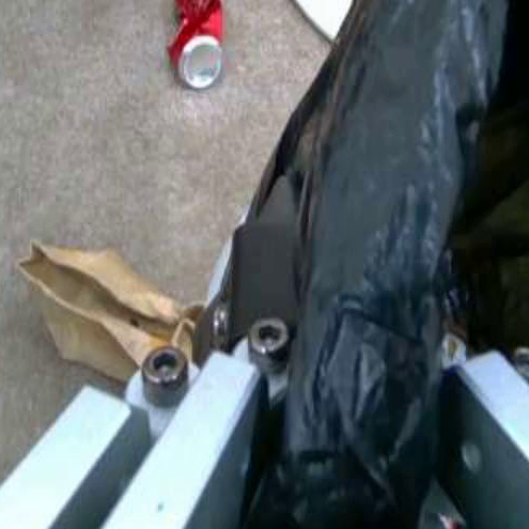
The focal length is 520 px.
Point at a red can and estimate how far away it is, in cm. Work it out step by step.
Pixel: (196, 26)
Edges: (177, 28), (223, 30)
Size in the image = √((223 - 177)² + (30 - 28)²) = 46 px
Physical size ≈ 5.5 cm
Depth = focal length · physical size / size in the image = 520 · 5.5 / 46 = 62.2 cm
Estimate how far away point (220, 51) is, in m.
0.605
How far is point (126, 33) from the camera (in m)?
0.643
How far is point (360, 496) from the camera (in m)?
0.081
